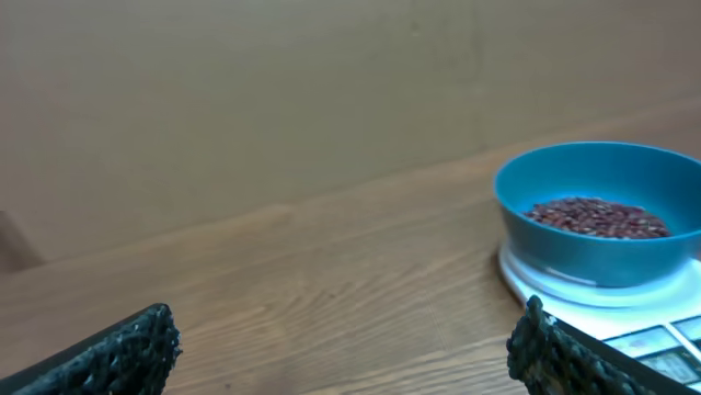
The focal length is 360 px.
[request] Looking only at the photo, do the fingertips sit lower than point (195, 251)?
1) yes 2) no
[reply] 1) yes
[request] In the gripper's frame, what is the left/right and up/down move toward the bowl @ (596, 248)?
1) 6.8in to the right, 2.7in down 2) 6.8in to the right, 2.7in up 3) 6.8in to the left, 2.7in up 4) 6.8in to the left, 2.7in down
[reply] 1) 6.8in to the right, 2.7in down
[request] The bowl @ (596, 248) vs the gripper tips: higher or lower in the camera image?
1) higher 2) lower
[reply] 1) higher
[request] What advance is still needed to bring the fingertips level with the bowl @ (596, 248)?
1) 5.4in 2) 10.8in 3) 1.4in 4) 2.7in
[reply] 1) 5.4in
